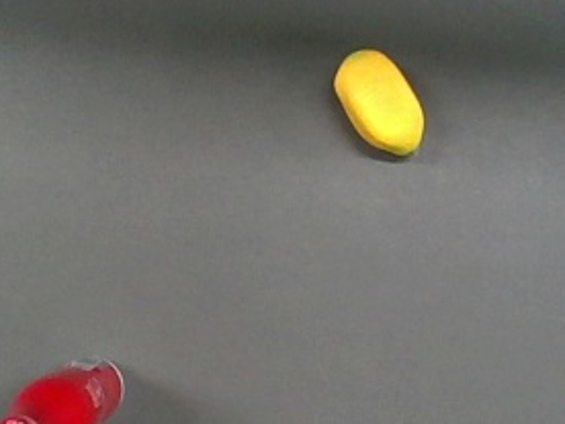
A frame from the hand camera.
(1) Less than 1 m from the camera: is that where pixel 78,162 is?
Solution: yes
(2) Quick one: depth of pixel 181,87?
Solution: 0.640 m
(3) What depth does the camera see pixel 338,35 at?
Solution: 0.641 m
